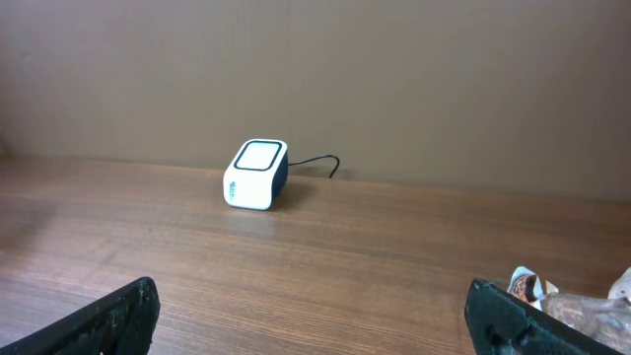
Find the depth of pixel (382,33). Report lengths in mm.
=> About 534 millimetres.
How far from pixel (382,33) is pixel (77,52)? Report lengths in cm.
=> About 66.2 centimetres.
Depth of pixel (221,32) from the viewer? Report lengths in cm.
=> About 60.6 centimetres.
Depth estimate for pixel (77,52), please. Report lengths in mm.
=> About 703 millimetres.
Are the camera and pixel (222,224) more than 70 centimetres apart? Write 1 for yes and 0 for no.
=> 0
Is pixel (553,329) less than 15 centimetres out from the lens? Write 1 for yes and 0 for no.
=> 1
